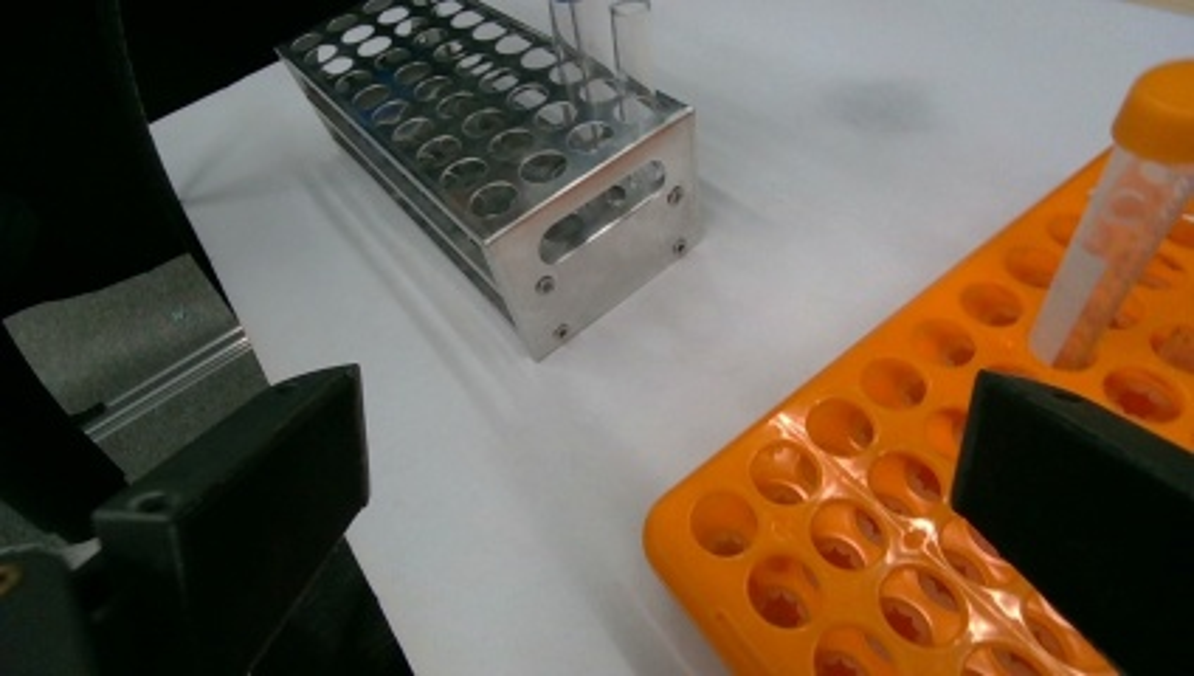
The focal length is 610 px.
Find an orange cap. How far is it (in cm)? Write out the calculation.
Pixel: (1155, 122)
Edges: (1153, 69), (1153, 159)
Size in the image = 159 - 69 = 90 px
True size ≈ 1.8 cm
Distance = focal length × true size / size in the image = 610 × 1.8 / 90 = 12.2 cm
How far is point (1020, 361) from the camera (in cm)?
17.9
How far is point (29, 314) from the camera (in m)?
1.470
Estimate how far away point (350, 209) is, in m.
0.367
